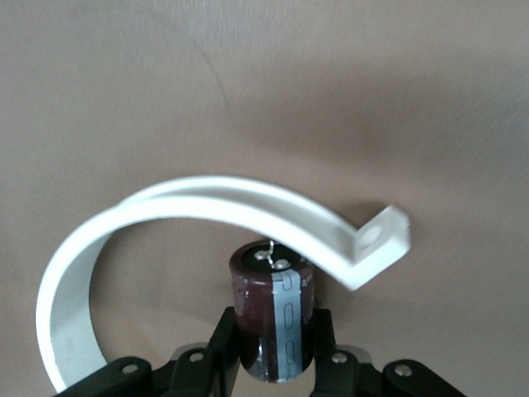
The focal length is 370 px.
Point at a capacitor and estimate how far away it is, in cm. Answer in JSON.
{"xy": [272, 279], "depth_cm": 12.3}
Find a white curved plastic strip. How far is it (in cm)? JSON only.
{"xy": [351, 253], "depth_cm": 12.8}
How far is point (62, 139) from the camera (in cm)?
14.8
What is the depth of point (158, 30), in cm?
12.8
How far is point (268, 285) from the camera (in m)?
0.123
